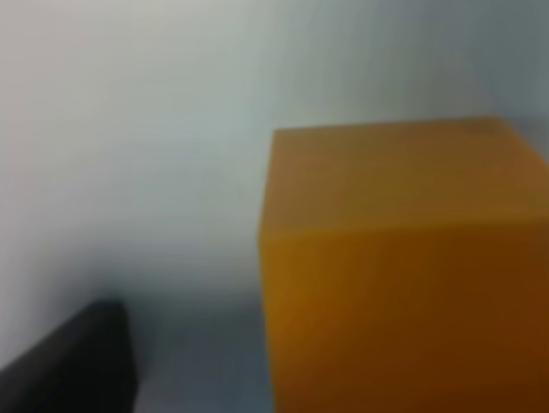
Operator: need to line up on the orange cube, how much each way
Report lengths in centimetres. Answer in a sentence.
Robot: For a straight-on approach to the orange cube, shift the end effector 0.9 centimetres right and 2.7 centimetres up.
